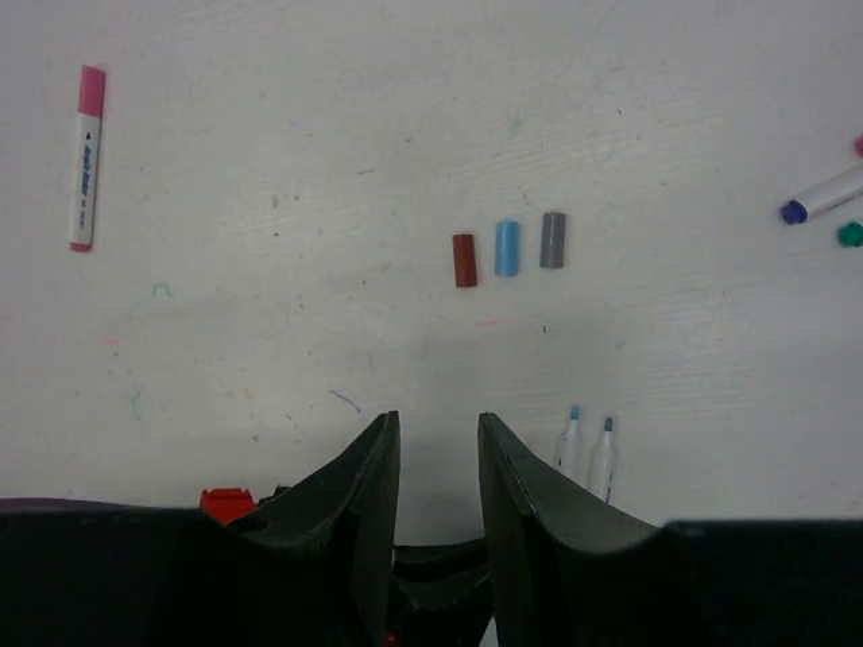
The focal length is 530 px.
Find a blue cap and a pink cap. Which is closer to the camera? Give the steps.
Blue cap: pixel (507, 228), depth ≈ 29.7 cm
Pink cap: pixel (91, 95), depth ≈ 34.5 cm
Compare the depths: 29.7 < 34.5
Closer: blue cap
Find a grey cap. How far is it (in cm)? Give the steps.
Pixel: (553, 248)
Edge pixels: (551, 267), (553, 213)
Apparent size = sqrt((553 - 551)^2 + (267 - 213)^2) = 54 px
Real size ≈ 2.9 cm
Distance from the camera = focal length * real size / apparent size = 530 * 2.9 / 54 = 28.5 cm
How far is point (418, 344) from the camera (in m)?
0.328
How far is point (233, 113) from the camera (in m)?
0.331
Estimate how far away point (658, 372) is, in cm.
29.9
